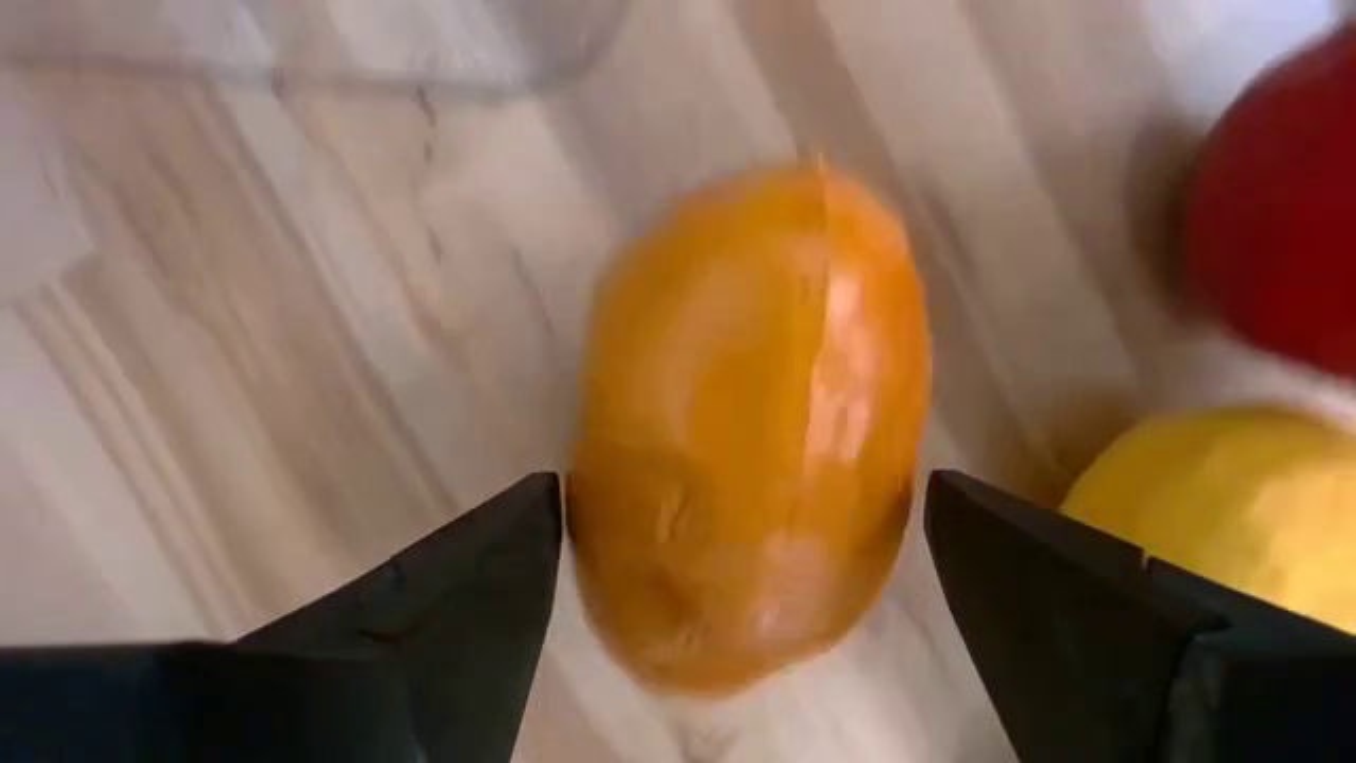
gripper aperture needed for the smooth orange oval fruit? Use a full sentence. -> The real width of the smooth orange oval fruit is roughly 51 mm.
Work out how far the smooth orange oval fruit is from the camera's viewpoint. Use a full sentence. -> The image puts the smooth orange oval fruit at a depth of 91 mm.
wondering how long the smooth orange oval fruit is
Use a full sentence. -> The object referred to as the smooth orange oval fruit is roughly 78 mm long.
